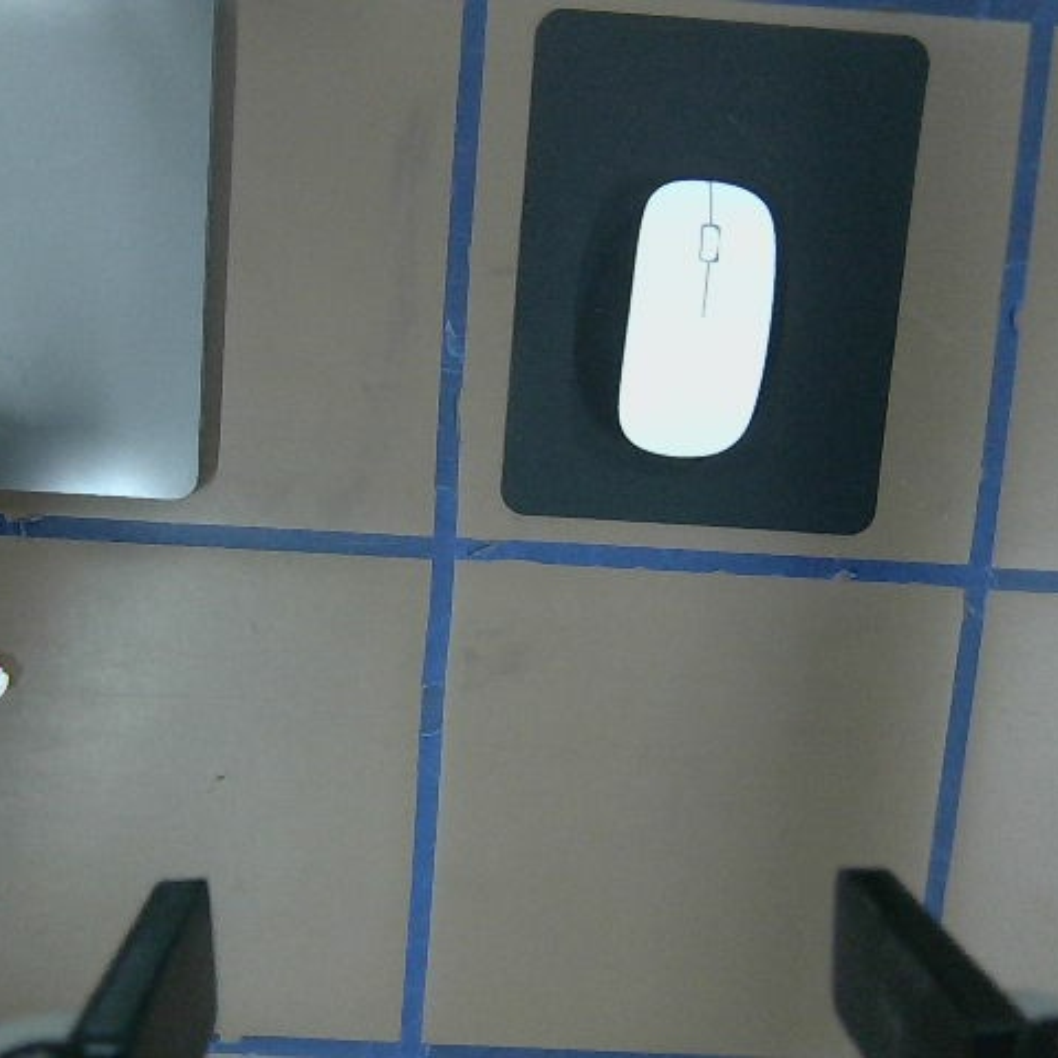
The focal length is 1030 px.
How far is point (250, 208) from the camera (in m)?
0.428
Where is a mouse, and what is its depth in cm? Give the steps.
Location: (704, 265)
Edges: (681, 458), (716, 182)
Apparent span = √((716 − 681)² + (458 − 182)²) = 278 px
Actual span ≈ 11.2 cm
Distance = focal length × actual span / apparent span = 1030 × 11.2 / 278 = 41.5 cm
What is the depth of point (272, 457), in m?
0.443
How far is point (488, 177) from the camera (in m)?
0.429
